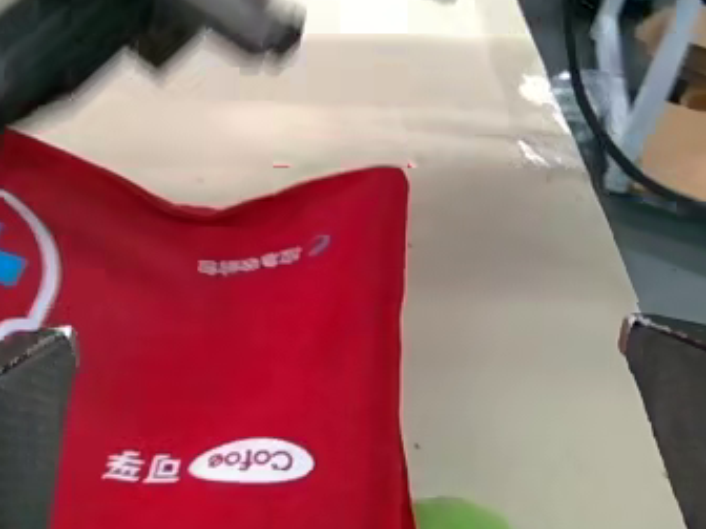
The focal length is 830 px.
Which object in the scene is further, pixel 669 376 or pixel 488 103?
pixel 488 103

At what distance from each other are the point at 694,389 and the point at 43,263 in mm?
182

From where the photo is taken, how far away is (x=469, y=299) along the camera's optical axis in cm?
31.2

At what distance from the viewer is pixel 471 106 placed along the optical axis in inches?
16.13

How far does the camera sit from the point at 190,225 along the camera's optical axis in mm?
257

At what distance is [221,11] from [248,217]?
6.4cm

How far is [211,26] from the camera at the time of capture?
0.240 metres

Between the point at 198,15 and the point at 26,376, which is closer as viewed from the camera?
the point at 26,376

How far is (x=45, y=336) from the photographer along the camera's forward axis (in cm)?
9.4

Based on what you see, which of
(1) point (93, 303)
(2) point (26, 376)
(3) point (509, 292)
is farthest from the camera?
(3) point (509, 292)

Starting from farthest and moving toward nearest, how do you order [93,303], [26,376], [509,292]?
[509,292] → [93,303] → [26,376]

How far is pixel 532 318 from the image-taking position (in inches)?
12.18

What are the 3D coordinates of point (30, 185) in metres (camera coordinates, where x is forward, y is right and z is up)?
(0.237, -0.095, 0.023)

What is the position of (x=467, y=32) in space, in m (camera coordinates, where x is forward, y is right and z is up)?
(0.462, 0.062, 0.127)

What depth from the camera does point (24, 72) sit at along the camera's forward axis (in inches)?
8.70

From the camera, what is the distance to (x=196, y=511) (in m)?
0.187

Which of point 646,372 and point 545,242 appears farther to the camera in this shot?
point 545,242

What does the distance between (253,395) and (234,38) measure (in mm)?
105

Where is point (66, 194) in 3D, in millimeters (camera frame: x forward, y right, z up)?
(240, -85, 21)

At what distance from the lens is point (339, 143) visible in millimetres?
373

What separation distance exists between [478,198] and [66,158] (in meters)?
0.179

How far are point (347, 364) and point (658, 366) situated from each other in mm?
117

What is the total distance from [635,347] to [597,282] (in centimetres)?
22.7
